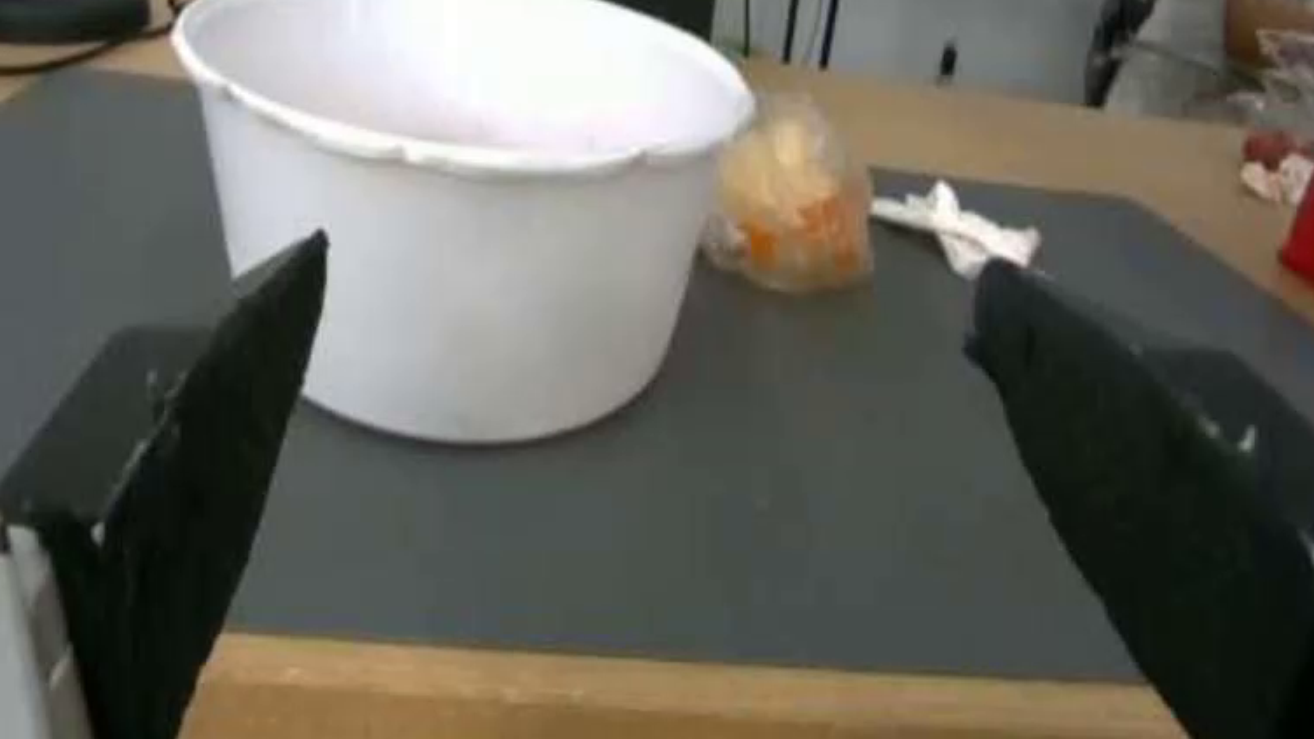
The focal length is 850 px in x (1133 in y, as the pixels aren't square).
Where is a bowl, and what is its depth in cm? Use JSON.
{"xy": [463, 198], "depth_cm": 25.8}
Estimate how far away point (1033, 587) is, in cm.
28.9
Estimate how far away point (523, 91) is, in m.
0.442
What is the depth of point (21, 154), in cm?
44.7
